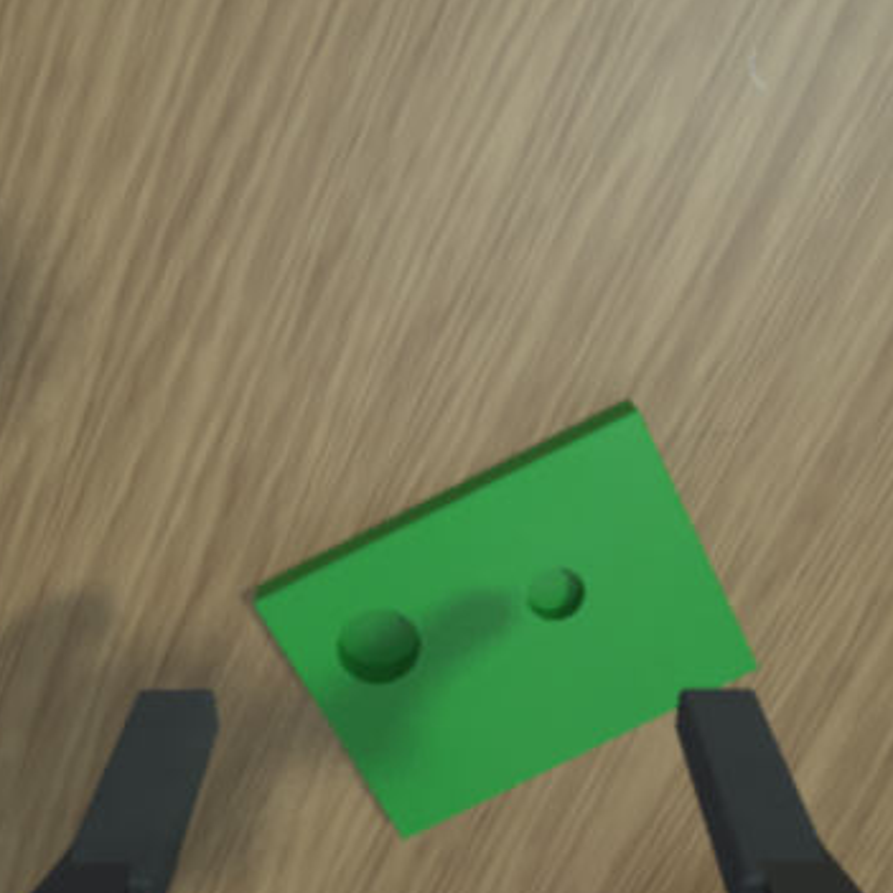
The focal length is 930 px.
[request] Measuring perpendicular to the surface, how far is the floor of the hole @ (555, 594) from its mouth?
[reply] 0.2 inches
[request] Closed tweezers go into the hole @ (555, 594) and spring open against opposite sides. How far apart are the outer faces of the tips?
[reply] 0.5 inches
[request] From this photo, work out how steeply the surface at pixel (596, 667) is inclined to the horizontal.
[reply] 0°
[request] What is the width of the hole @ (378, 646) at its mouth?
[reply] 0.6 inches
